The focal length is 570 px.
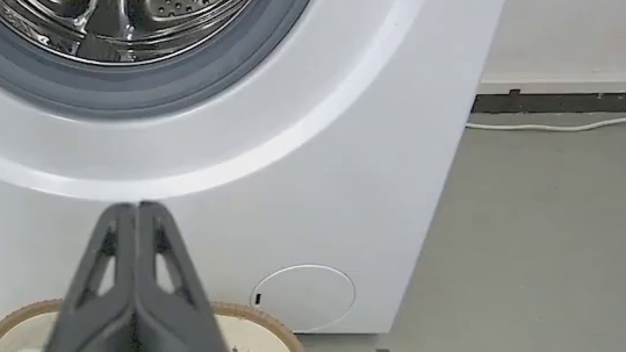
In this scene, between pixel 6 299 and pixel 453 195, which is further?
pixel 453 195

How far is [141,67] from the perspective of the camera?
478 mm

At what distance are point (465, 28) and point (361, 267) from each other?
261mm

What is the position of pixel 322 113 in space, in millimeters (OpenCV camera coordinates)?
(5, -53, 509)

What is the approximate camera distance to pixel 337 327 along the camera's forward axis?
0.678 metres

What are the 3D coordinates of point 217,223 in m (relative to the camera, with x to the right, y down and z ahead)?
(-0.093, 0.048, 0.549)

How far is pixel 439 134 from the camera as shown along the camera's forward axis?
535mm

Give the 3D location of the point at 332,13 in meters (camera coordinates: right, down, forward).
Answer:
(0.013, -0.128, 0.469)

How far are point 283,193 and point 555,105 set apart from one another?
84.0 centimetres

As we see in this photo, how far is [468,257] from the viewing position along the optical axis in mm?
874

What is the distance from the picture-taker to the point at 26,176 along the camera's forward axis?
1.585ft

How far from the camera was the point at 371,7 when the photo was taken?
0.473 metres

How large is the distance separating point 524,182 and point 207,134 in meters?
0.683

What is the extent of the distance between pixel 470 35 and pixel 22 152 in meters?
0.392

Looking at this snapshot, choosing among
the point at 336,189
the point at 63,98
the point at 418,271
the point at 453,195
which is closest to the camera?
the point at 63,98

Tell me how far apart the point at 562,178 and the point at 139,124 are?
2.627ft

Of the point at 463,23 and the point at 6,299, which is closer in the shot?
the point at 463,23

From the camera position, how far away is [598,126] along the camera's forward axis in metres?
1.221

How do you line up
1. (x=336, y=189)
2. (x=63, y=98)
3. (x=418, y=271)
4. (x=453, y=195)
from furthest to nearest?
(x=453, y=195), (x=418, y=271), (x=336, y=189), (x=63, y=98)

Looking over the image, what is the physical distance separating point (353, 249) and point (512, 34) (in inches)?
26.77

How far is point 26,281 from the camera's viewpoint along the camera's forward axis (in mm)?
548

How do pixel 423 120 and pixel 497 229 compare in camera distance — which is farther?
pixel 497 229

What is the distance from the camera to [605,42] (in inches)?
46.15
